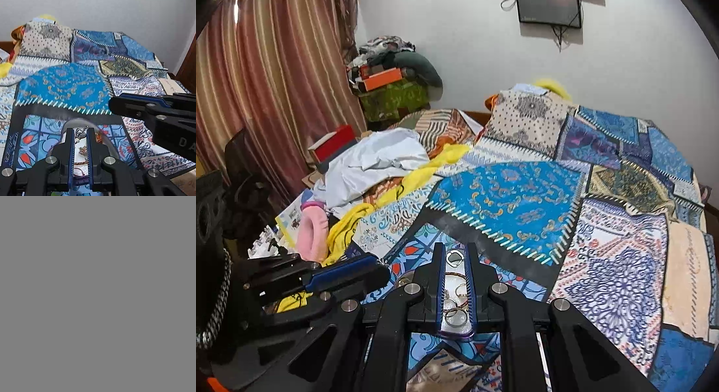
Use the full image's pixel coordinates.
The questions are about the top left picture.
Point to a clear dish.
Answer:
[105, 140]

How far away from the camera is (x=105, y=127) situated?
273mm

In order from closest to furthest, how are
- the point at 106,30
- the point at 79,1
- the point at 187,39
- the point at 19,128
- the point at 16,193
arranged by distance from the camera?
the point at 16,193 → the point at 19,128 → the point at 79,1 → the point at 106,30 → the point at 187,39

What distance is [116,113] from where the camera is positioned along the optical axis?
0.143 metres

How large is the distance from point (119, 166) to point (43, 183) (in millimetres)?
43

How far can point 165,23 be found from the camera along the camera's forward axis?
5.132ft

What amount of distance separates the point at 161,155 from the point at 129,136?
0.080m

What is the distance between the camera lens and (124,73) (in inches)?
20.11

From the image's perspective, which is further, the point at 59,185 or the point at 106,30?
the point at 106,30

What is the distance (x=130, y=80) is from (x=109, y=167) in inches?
14.36

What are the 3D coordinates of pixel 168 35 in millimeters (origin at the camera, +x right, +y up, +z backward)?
(1018, 863, -1705)

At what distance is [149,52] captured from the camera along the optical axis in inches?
32.69

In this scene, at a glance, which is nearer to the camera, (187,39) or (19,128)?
(19,128)

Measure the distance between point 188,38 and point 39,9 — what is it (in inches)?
84.02

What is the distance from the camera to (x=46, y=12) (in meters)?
1.159

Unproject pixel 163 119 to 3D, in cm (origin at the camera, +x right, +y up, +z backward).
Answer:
(4.1, -1.3, -8.2)

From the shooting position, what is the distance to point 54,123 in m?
0.239

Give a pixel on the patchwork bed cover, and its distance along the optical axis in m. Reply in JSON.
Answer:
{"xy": [62, 86], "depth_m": 0.317}

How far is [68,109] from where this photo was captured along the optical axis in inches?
10.70
